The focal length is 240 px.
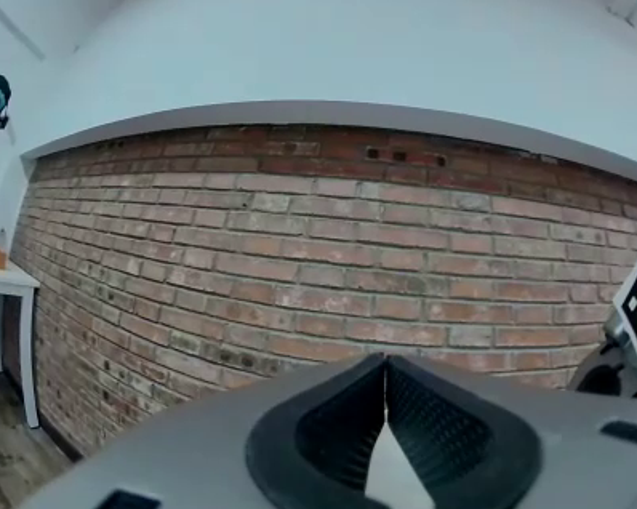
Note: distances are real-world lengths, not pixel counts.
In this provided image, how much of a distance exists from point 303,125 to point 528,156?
0.717 meters

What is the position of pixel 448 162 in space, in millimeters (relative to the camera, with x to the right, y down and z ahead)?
(355, -260, 576)

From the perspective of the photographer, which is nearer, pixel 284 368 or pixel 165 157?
pixel 284 368

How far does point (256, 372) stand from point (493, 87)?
3.212ft

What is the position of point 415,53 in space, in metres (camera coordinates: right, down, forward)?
(0.241, -0.570, 0.512)

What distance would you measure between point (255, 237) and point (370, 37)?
2.225 ft

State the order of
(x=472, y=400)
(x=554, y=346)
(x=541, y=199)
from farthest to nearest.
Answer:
1. (x=541, y=199)
2. (x=554, y=346)
3. (x=472, y=400)

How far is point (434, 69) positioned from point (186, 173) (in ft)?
2.694

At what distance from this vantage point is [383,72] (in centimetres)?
51.7

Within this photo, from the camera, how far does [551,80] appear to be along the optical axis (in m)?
0.405

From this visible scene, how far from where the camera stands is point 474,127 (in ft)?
1.568

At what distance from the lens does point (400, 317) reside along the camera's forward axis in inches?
21.30

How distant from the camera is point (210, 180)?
2.427 ft

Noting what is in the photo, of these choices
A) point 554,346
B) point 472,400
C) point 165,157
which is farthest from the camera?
point 165,157

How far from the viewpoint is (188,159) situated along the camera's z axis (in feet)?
2.566

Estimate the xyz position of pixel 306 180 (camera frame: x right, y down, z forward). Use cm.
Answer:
(-3.8, -20.5, 66.1)

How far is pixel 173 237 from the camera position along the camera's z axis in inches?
28.89

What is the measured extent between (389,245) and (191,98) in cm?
72.9

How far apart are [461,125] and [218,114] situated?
69.2cm

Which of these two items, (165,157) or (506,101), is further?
(165,157)

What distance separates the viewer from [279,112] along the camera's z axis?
0.616 meters

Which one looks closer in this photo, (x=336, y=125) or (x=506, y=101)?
(x=506, y=101)

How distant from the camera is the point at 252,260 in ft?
2.147
